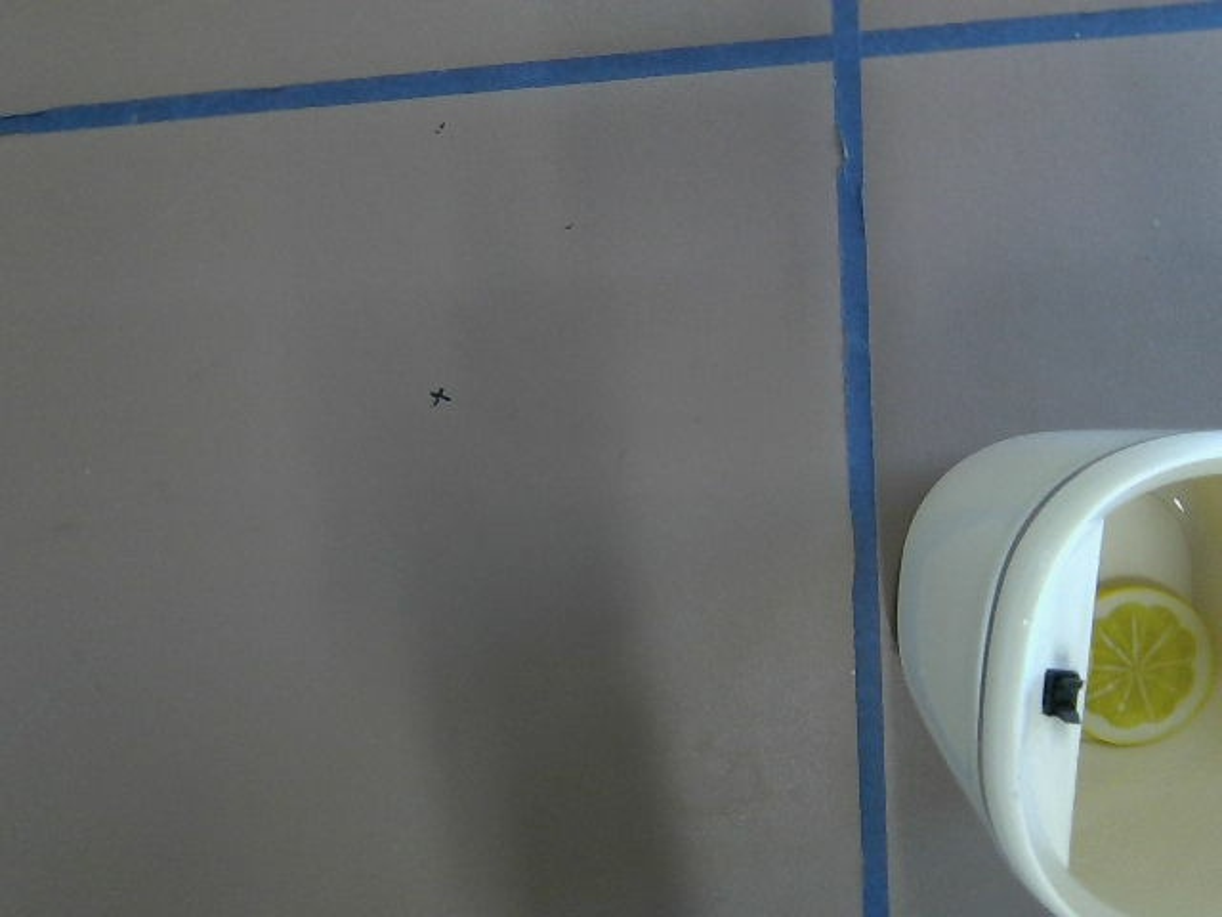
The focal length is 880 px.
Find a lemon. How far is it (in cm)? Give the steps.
Pixel: (1152, 658)
Edge pixels: (1143, 742), (1157, 588)
Size in the image = sqrt((1157 - 1143)**2 + (742 - 588)**2) = 155 px
Actual size ~ 5.9 cm
Depth = focal length * actual size / size in the image = 880 * 5.9 / 155 = 33.5 cm
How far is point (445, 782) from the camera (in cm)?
36.8
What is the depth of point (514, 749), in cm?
36.5
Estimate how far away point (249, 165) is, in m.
0.360
